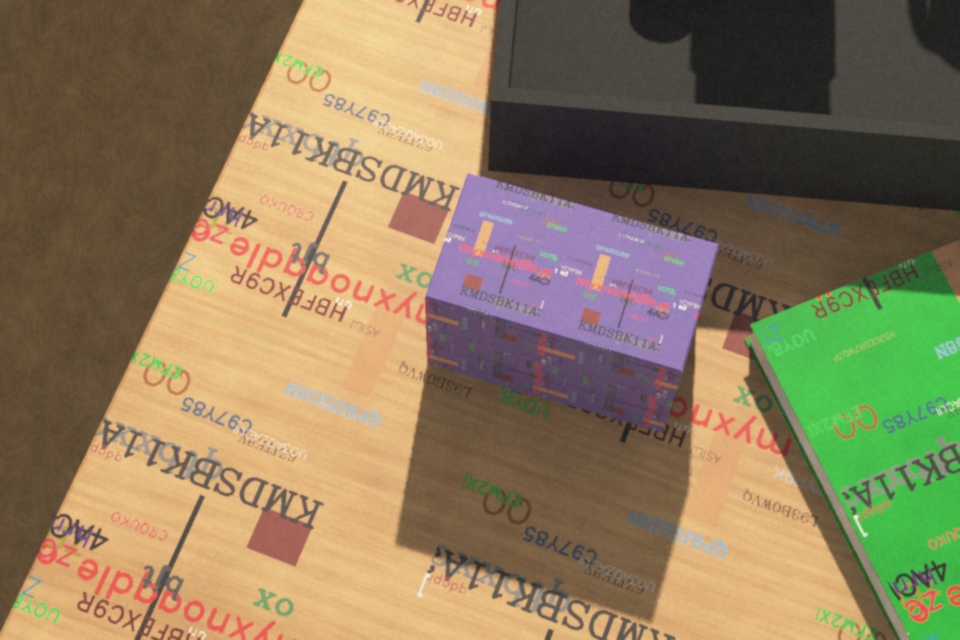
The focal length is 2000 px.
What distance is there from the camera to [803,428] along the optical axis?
0.916m

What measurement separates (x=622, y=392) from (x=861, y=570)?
5.41 inches

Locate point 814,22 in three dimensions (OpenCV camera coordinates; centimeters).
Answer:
(16.9, -15.0, 101.2)

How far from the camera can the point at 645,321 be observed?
864 millimetres

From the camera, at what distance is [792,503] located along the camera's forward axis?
3.034 feet

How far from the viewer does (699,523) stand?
921 mm

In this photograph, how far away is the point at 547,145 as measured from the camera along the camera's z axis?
951 mm

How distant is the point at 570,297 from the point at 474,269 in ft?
0.143

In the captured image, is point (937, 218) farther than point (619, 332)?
Yes

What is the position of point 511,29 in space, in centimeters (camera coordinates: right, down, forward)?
(1.5, -13.4, 92.7)

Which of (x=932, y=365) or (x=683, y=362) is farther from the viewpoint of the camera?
(x=932, y=365)

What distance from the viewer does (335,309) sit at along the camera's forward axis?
956mm

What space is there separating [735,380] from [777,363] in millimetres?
26

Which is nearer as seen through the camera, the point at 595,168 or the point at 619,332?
the point at 619,332

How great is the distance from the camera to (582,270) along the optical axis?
0.873m

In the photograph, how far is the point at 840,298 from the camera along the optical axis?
0.940 metres

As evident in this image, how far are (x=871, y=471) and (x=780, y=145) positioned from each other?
15.6cm

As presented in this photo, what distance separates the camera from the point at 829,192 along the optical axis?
3.189 ft

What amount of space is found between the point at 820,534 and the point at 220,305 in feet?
0.990

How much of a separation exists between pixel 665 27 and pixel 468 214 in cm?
19.1

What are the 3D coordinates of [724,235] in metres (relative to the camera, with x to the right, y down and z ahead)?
(0.119, -0.041, 0.973)
